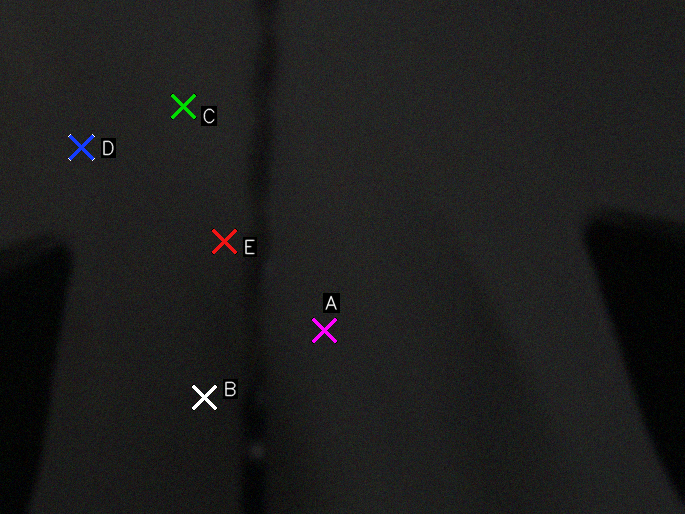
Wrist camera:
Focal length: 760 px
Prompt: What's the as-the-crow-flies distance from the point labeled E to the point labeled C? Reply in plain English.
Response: Taking depth into account, the point labeled E and the point labeled C are 1.2 in apart.

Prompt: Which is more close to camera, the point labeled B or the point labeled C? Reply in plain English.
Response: Of the point labeled B and the point labeled C, the shallower in depth is the point labeled B.

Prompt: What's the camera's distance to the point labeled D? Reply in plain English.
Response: The distance from the camera to the point labeled D is 5.6 in.

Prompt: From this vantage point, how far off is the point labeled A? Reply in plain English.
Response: The z-distance from the camera to the point labeled A is 5.4 in.

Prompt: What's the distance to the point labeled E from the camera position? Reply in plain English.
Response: Along the camera's viewing axis, the point labeled E is 5.5 in out.

